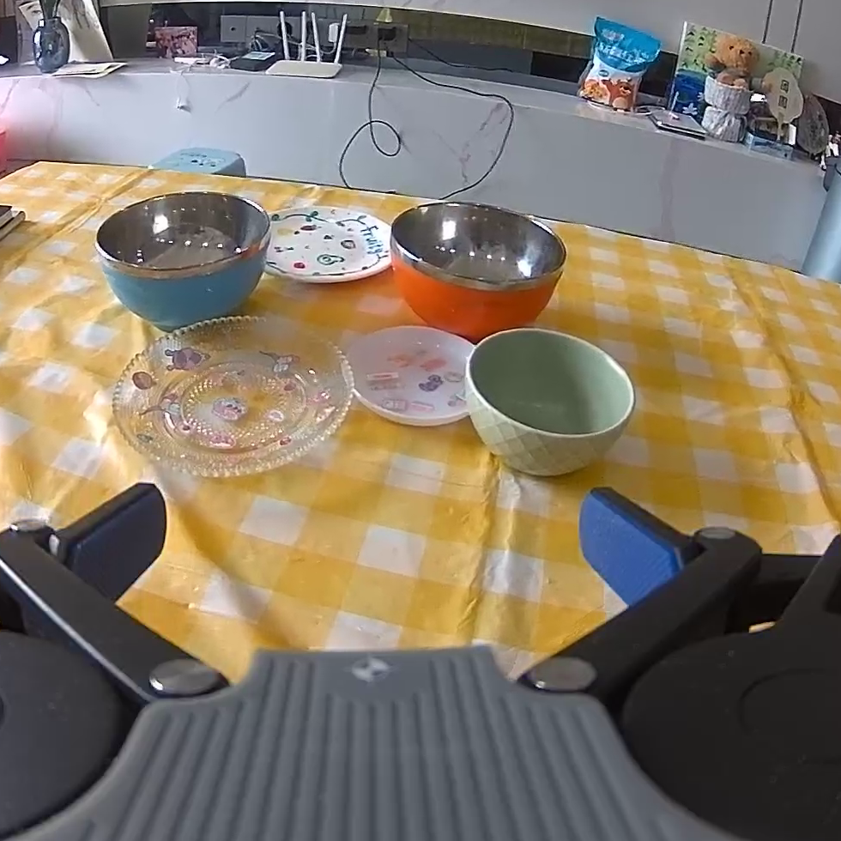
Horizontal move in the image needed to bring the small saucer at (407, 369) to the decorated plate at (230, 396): left.
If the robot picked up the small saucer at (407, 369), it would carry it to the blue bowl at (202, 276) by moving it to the left in the frame.
